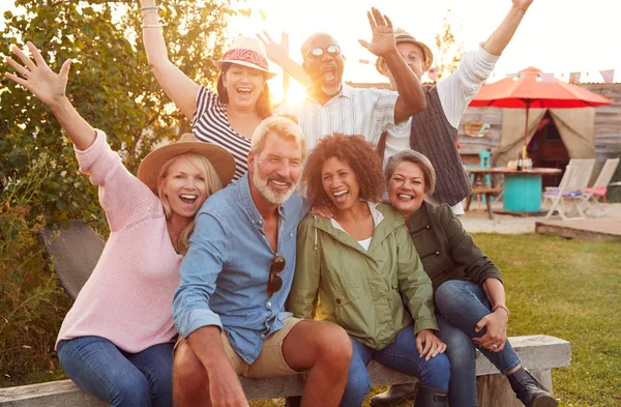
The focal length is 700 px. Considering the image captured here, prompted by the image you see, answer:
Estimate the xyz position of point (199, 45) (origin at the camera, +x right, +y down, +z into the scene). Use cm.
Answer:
(-114, -162, 715)

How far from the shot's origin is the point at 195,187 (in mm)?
2941

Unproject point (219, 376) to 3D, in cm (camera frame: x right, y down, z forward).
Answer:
(-32, 60, 244)

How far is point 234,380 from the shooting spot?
96.5 inches

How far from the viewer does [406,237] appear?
3.21 m

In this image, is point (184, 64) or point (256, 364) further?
point (184, 64)

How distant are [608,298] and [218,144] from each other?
4.68 metres

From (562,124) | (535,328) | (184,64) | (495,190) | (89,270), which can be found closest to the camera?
(89,270)

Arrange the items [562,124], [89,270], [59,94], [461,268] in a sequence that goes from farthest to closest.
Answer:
[562,124] > [89,270] > [461,268] > [59,94]

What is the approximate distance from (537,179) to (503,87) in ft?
6.31

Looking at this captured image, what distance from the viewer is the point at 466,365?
298 centimetres

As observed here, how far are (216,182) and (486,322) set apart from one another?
1.30 m

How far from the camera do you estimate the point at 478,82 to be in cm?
365

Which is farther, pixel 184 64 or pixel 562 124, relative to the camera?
pixel 562 124

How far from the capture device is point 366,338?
3010mm

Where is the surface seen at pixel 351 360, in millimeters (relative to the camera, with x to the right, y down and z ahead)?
(165, 635, 2824)

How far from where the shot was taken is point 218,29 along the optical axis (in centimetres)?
724

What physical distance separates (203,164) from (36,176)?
162cm

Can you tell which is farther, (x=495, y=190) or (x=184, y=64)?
(x=495, y=190)

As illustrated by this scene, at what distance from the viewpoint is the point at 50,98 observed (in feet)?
8.99

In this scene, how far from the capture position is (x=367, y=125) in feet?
11.9

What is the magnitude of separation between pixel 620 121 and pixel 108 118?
15.4 meters

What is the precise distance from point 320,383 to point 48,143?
284 cm
